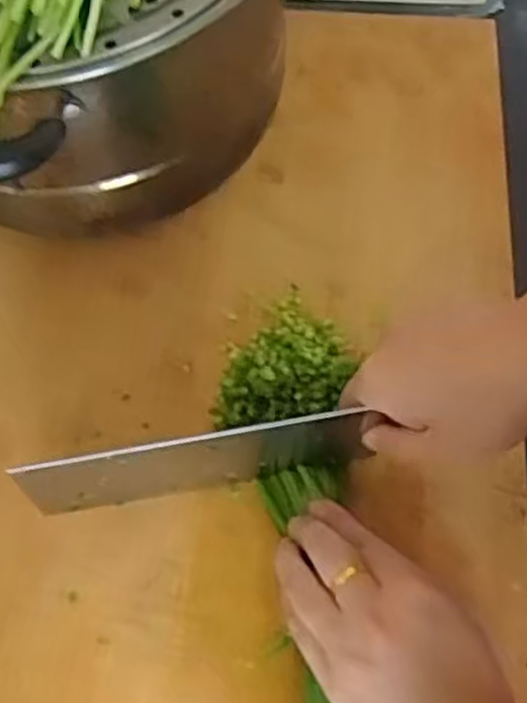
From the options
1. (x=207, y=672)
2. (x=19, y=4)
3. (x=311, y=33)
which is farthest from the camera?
(x=311, y=33)

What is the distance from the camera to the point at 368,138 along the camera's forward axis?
20.88 inches

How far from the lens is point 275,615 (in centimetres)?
40.0

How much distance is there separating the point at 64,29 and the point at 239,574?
0.919 feet

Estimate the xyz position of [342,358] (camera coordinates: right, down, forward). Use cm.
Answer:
(4.5, 0.1, 45.3)

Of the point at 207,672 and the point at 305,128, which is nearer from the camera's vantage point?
the point at 207,672

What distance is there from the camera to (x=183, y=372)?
0.459 m

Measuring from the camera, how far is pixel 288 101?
53.5 cm

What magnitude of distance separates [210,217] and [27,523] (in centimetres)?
21.3

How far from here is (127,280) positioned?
47.8cm

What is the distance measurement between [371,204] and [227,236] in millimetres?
98

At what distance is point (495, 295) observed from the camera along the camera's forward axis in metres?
0.474

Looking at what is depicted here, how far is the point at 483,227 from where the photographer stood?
50.0 cm

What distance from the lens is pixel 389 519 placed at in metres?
0.426

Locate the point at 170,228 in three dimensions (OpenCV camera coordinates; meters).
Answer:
(-0.061, -0.081, 0.493)

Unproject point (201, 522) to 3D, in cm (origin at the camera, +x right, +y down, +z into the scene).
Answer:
(-3.3, 8.6, 42.5)

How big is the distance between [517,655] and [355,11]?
457 millimetres

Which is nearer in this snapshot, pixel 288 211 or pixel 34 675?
pixel 34 675

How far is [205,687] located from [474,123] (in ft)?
1.290

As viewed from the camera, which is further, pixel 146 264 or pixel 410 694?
pixel 146 264

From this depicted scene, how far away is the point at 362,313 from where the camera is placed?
0.467 meters

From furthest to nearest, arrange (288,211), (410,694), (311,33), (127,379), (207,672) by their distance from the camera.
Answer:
(311,33), (288,211), (127,379), (207,672), (410,694)

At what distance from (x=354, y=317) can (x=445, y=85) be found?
0.685 ft
